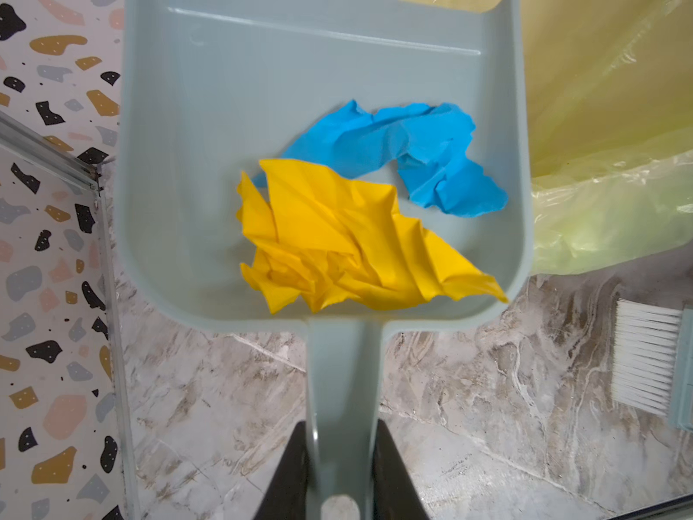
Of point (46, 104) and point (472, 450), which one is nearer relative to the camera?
point (472, 450)

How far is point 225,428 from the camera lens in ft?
1.296

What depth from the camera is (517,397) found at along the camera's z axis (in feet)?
1.173

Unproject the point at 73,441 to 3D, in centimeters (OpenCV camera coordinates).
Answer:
(-39.8, 24.7, 39.9)

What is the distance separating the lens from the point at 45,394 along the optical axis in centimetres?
38.8

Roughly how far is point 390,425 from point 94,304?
54.3 centimetres

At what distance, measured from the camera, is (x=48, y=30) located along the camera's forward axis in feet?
1.262

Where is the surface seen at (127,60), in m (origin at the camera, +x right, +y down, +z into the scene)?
(-0.064, -0.054, 0.085)

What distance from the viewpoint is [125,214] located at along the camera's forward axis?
0.076m

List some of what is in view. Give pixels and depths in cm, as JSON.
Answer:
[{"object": "dustpan", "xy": [331, 90], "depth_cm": 11.7}, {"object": "yellow scrap", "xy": [331, 238], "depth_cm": 10.9}]

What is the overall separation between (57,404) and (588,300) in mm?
737

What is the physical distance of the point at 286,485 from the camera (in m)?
0.066

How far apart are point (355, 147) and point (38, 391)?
547mm

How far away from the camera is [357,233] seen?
0.362ft

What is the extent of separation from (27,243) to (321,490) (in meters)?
0.616

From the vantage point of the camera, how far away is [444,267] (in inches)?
4.20

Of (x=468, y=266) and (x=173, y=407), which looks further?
(x=173, y=407)

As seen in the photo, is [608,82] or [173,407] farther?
[173,407]
